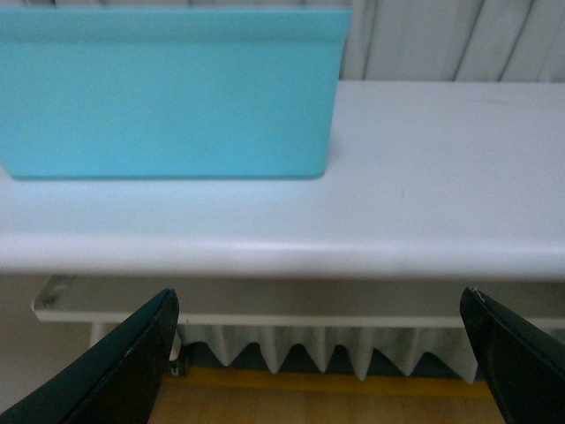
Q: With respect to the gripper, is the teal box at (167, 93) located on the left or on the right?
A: To reach the teal box at (167, 93), the hand has to go left.
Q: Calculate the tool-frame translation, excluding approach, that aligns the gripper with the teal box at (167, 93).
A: The alignment correction needed for the teal box at (167, 93) in gripper coordinates is 8.9 cm to the left and 2.2 cm up.
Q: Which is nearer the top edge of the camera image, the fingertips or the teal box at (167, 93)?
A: The teal box at (167, 93) is closer to the top edge than the fingertips.
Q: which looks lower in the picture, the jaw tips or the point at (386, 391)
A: The point at (386, 391) is lower in the picture.
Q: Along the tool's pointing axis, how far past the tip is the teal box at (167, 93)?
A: Projected onto the approach axis, the distance from the fingertips to the teal box at (167, 93) comes to 17.8 cm.
